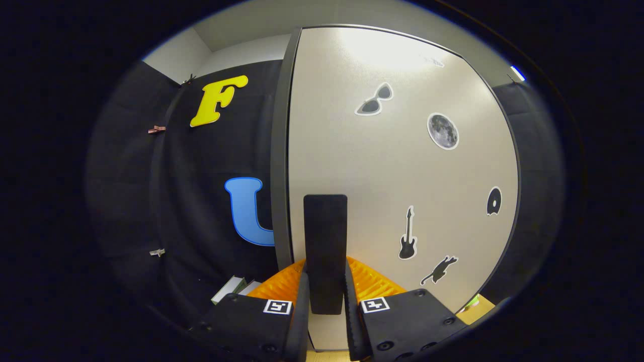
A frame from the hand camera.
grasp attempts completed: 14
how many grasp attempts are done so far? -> 14 grasp attempts have been completed.
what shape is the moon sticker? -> Round
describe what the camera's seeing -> A gripper is in front of a pale panel with stickers on it, including a guitar, a cat and sunglasses, next to a black cloth with a yellow F and a blue letter.
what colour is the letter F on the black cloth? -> Yellow
What is the distance between the camera and the spot at (397, 171)? -> 5.6 in
